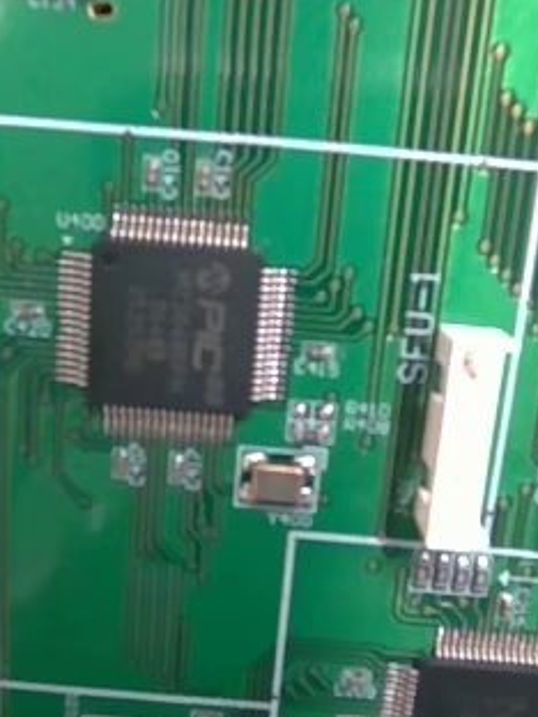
- Estimate the distance between the camera and the spot at pixel (24, 12). Use inches. Round it.
= 2
- The spot at pixel (463, 267) — depth? Use inches. Round it.
= 2
- Work out how far the spot at pixel (302, 109) is from the camera's viewpoint. Use inches. Round it.
= 2
- What is the depth value of the spot at pixel (435, 237)? Use inches. Round it.
= 2
